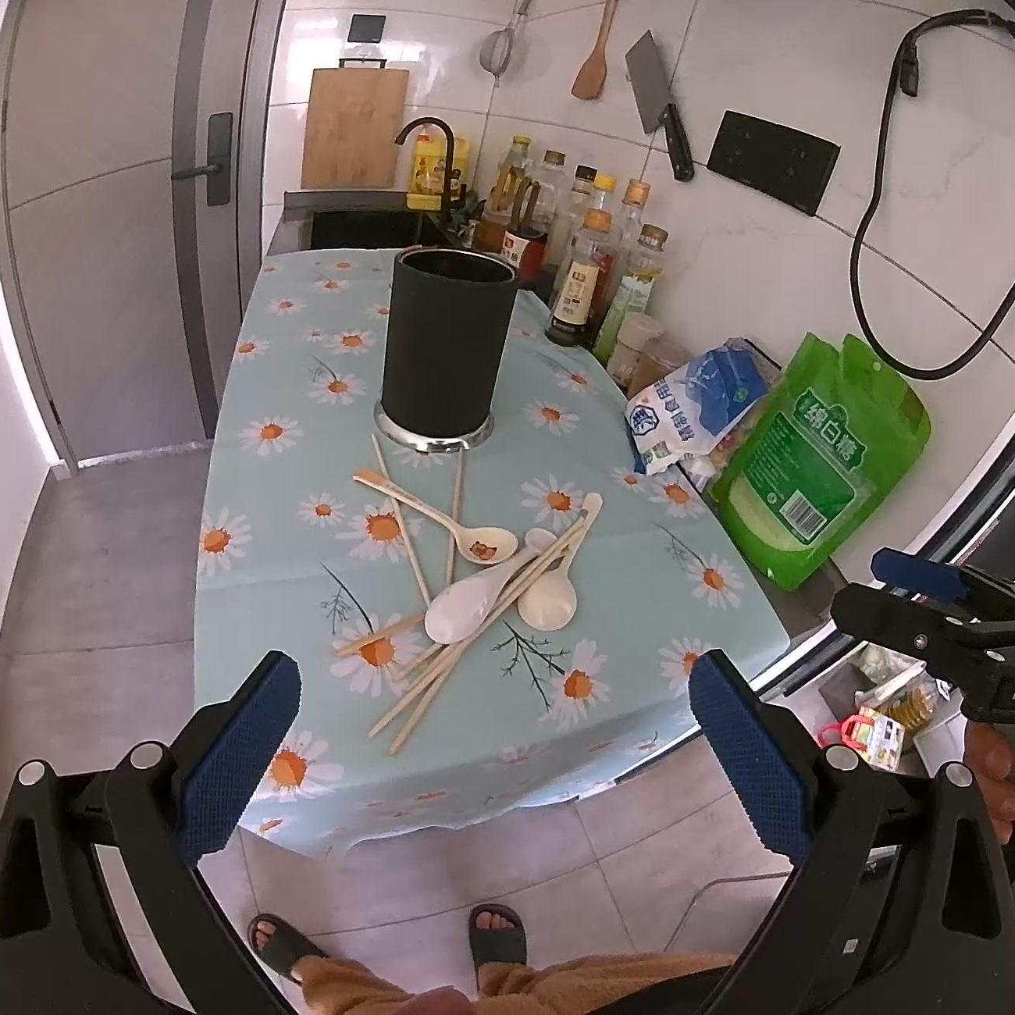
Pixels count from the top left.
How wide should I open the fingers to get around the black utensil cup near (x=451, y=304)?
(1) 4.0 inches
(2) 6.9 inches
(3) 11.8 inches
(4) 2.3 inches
1

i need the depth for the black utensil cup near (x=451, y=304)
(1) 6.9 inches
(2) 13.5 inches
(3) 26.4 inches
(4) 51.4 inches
2

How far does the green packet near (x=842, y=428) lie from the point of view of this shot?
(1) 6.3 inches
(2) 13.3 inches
2

